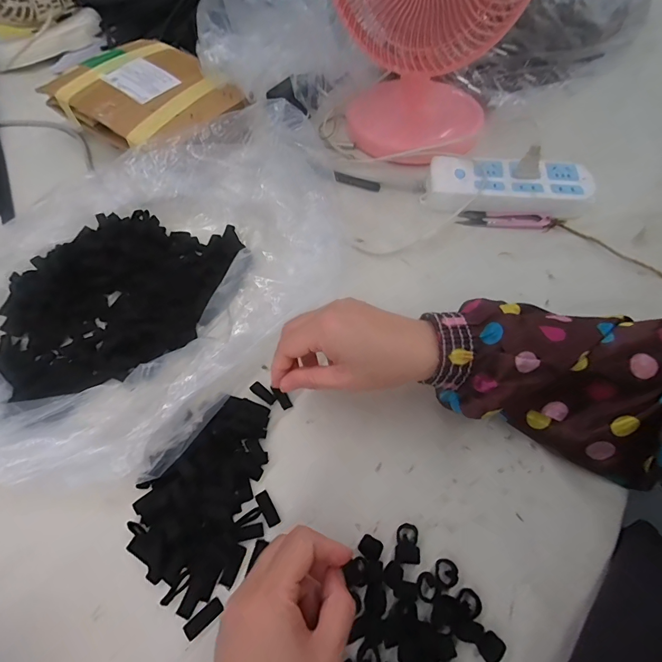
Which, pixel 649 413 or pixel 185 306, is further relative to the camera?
pixel 185 306

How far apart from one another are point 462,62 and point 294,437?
45.9 centimetres

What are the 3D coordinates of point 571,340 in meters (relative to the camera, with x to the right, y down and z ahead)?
(0.164, 0.006, 0.262)

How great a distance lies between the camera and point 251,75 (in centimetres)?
52.5

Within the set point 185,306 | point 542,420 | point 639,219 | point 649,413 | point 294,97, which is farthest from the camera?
point 294,97

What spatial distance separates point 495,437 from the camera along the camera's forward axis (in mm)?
315

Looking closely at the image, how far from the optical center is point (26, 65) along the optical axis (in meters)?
0.674

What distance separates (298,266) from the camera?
0.382m

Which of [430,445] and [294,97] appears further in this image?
[294,97]

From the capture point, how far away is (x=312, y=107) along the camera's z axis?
57.5 centimetres

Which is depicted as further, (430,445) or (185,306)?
(185,306)

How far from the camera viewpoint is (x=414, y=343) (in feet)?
0.880

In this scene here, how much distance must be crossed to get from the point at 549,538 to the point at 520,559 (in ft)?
0.087

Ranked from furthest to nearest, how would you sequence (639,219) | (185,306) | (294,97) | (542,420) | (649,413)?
(294,97)
(639,219)
(185,306)
(542,420)
(649,413)

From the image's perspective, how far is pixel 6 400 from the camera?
0.306 metres

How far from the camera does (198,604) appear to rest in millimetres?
261

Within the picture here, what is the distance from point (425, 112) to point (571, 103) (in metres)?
0.222

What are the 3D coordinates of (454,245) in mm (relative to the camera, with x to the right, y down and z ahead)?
(140, -96, 433)

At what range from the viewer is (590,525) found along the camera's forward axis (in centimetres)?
26.9

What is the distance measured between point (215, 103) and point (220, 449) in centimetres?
47.4

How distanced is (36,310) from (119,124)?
0.871 feet

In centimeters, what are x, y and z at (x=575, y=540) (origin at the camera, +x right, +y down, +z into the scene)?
(17.0, 14.5, 26.7)
